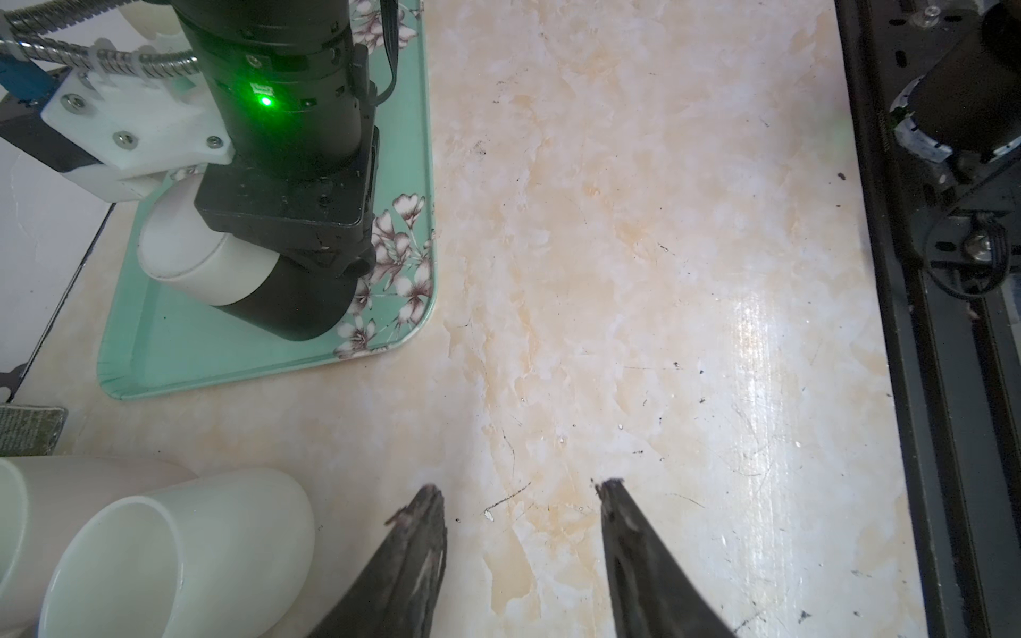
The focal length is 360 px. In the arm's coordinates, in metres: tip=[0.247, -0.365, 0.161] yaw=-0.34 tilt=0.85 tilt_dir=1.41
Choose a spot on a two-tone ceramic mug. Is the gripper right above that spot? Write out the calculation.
Two-tone ceramic mug: at (221, 277)
Spot straight below the gripper: (559, 474)
Error right in the picture ≈ -0.174 m
Error up in the picture ≈ 0.100 m
Picture right, in the arm's axes = (cos(yaw), sin(yaw)) = (cos(-0.34), sin(-0.34)) = (0.943, -0.333)
Picture up, in the arm's axes = (-sin(yaw), cos(yaw)) = (0.333, 0.943)
Move = error right * picture right + error up * picture up = -0.174 * (0.943, -0.333) + 0.100 * (0.333, 0.943) = (-0.131, 0.152) m
Goal = tip + move = (0.247, -0.365) + (-0.131, 0.152) = (0.116, -0.213) m
Distance to move = sqrt((-0.131)^2 + 0.152^2) = 0.201 m
Lined up (within 0.02 m)? 0.201 >= 0.02, so no
